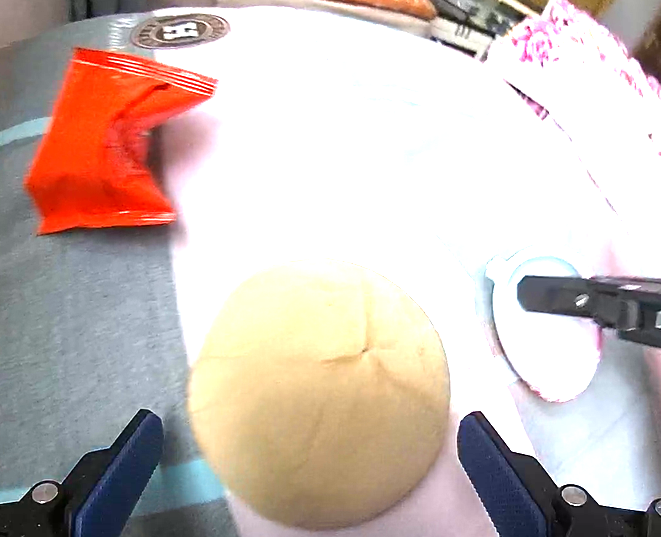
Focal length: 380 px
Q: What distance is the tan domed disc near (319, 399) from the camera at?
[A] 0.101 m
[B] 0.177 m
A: A
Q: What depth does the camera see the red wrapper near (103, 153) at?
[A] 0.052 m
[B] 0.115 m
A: B
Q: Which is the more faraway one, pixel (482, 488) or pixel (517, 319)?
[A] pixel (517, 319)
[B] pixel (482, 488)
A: A
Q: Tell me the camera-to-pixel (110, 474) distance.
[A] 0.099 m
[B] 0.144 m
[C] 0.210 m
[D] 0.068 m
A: D
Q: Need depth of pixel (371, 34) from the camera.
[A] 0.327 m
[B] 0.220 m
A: A
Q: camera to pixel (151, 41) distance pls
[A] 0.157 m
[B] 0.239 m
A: B
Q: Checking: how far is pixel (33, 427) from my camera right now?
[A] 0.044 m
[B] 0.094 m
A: B
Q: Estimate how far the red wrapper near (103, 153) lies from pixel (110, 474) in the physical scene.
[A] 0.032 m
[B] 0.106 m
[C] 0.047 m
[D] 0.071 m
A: B
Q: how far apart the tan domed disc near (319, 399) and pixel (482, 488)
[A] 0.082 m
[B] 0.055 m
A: B
